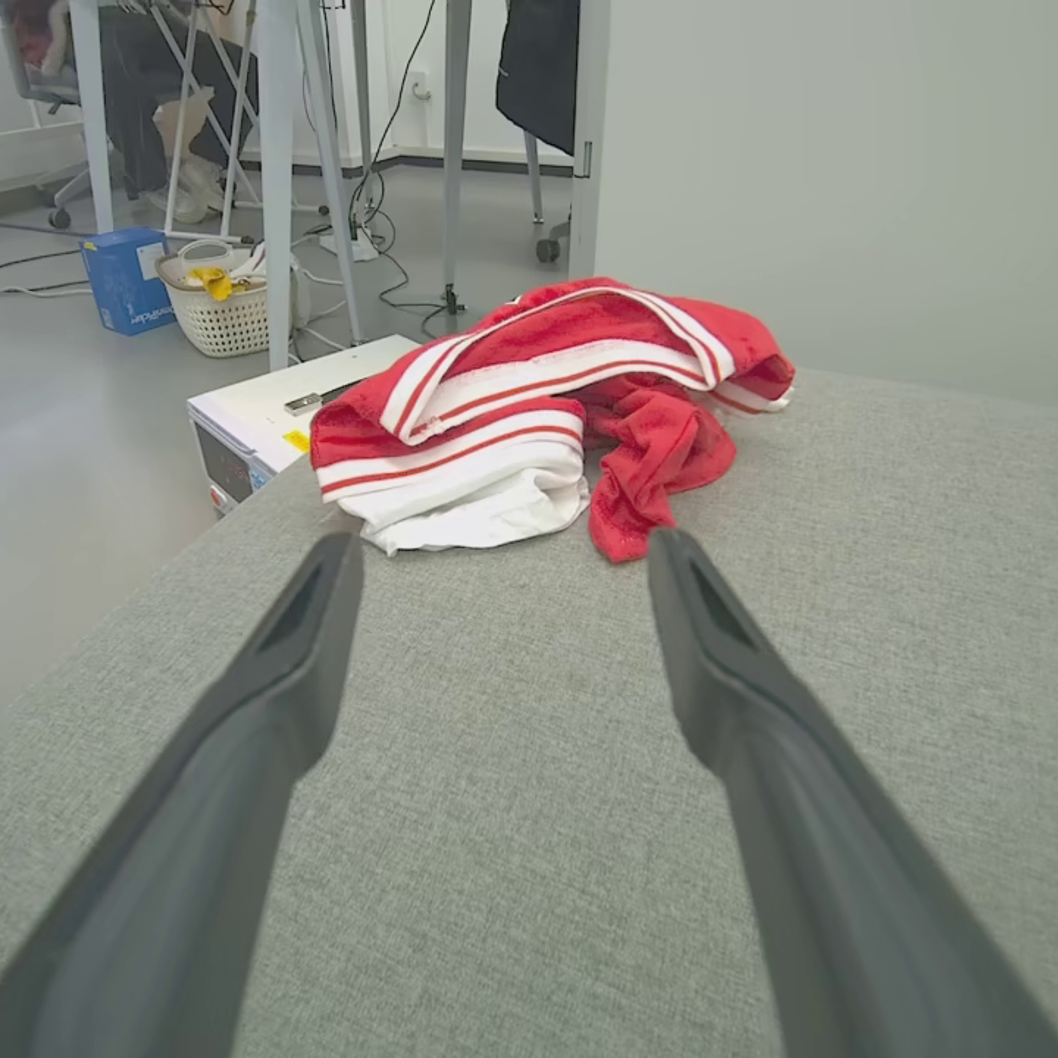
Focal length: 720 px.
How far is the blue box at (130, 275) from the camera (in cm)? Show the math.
Actual size ~ 19.1 cm
Endpoints: (118, 229), (145, 329)
Size in the image = sqrt((145 - 118)**2 + (329 - 229)**2) = 104 px
Depth = focal length * actual size / size in the image = 720 * 19.1 / 104 = 132.2 cm
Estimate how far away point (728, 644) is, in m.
0.085
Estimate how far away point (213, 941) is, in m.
0.061
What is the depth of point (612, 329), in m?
0.334
